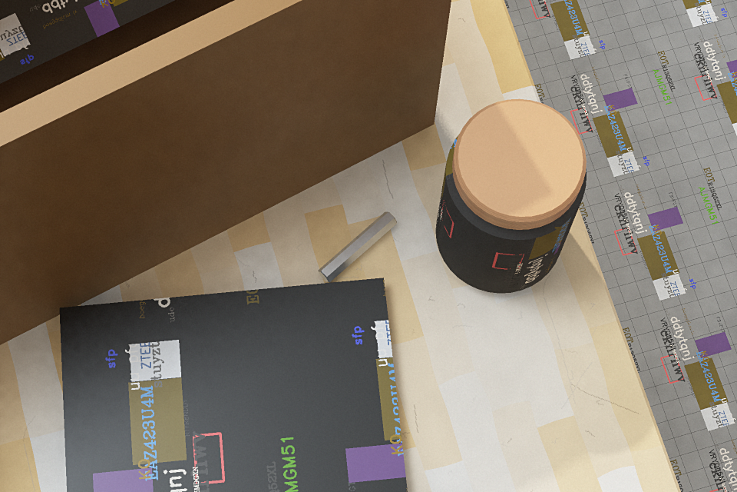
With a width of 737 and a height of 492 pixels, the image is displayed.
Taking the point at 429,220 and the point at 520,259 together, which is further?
the point at 429,220

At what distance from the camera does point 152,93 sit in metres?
0.68

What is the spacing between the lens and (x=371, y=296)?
2.780 feet

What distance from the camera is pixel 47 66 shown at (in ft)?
2.95

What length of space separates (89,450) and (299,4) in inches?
10.96

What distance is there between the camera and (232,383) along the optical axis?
2.724 ft

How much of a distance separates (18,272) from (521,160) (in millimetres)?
253

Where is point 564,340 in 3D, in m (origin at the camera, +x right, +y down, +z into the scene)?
(0.107, 0.052, 0.854)

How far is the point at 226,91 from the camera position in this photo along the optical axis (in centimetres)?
71.3

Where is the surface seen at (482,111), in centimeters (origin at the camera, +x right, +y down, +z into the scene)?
(5.6, -6.6, 77.4)

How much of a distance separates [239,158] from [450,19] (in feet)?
0.62

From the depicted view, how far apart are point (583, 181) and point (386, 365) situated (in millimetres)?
151

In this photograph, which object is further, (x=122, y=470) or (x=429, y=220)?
(x=429, y=220)

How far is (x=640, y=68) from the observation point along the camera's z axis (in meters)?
1.82

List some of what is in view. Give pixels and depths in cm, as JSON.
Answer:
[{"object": "jar", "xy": [510, 195], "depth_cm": 75.9}]

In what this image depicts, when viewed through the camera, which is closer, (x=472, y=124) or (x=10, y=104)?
(x=472, y=124)

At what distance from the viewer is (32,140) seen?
0.66 meters

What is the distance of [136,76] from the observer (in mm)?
659
